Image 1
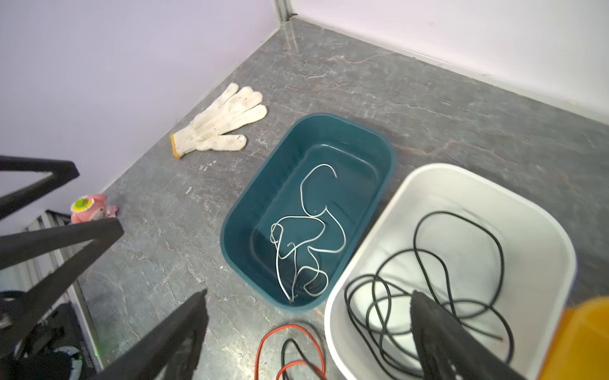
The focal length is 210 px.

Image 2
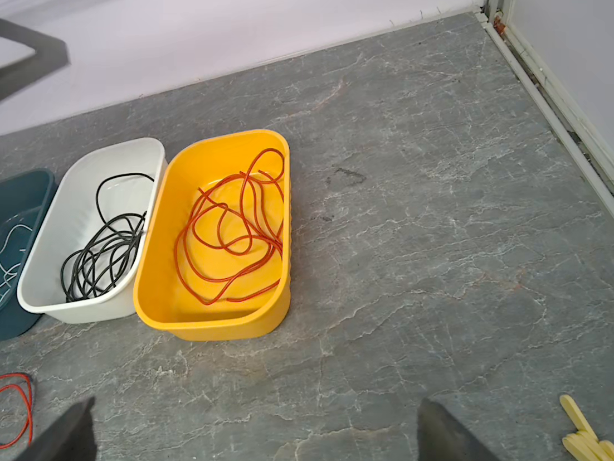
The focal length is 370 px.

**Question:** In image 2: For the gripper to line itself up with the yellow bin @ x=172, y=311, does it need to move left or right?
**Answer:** left

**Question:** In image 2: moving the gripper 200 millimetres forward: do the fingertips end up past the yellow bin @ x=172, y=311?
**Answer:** no

